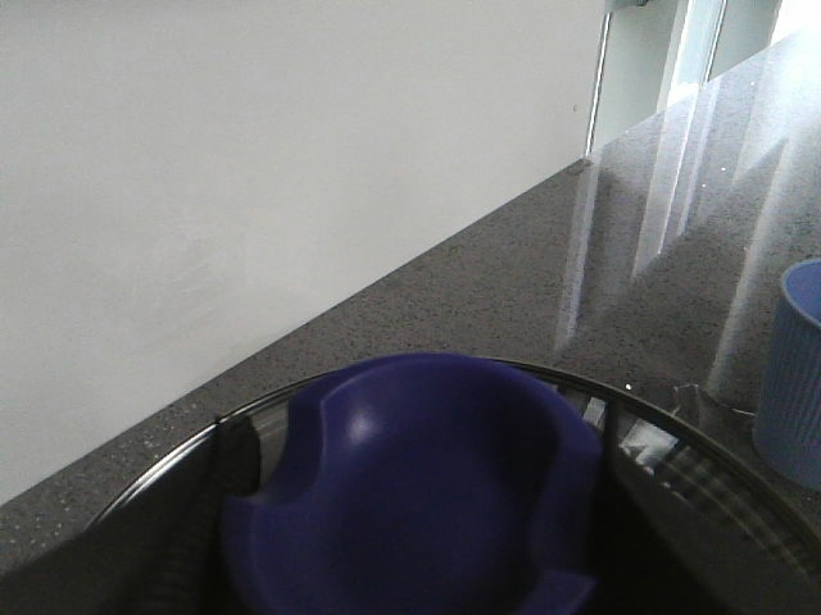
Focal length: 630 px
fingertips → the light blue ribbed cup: 256 millimeters.
